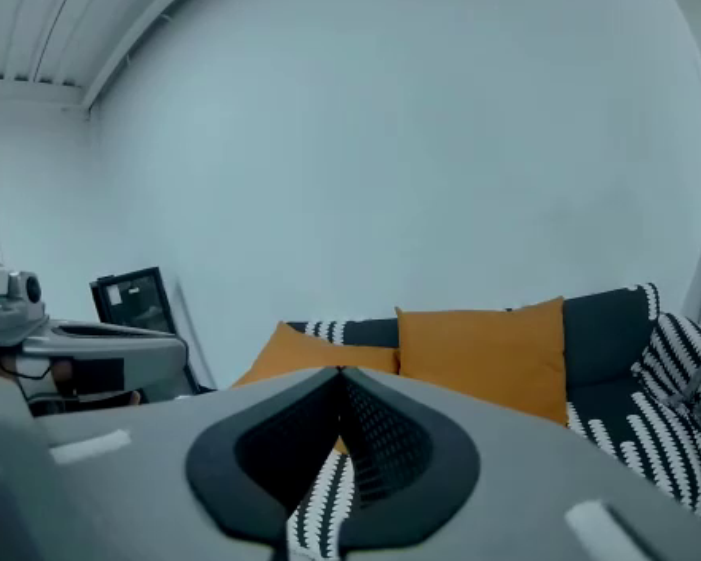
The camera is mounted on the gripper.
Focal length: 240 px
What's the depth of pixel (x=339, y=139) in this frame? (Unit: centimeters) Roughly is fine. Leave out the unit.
79
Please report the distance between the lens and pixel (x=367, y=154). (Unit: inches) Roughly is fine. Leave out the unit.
30
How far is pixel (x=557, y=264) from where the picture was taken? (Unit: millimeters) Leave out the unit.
669
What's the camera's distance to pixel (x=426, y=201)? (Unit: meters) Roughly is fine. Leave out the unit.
0.76
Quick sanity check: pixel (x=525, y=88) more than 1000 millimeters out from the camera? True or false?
false
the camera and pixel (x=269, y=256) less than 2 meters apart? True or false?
true
